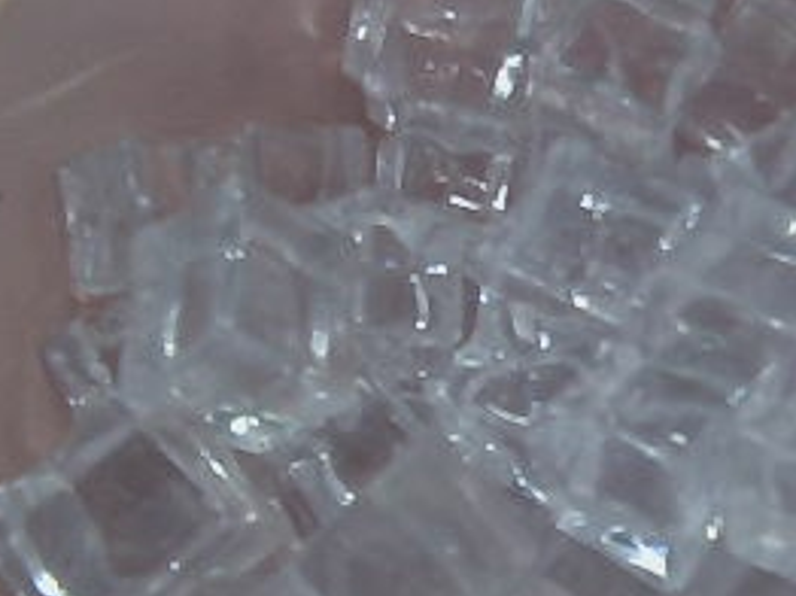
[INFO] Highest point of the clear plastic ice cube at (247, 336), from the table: 7.8 cm
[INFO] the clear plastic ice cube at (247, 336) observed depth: 17.2 cm
